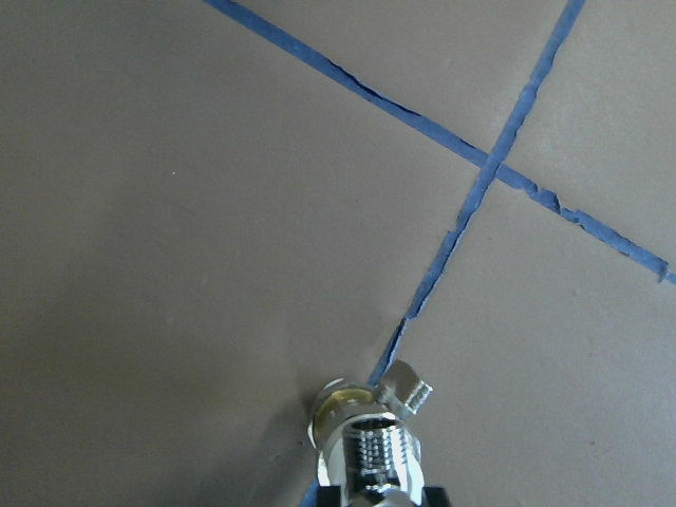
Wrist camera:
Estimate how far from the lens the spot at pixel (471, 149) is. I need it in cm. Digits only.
29.6
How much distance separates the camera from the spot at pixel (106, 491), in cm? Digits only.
25.5
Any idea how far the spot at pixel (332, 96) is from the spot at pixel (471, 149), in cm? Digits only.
9.0
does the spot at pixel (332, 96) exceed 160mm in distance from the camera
yep
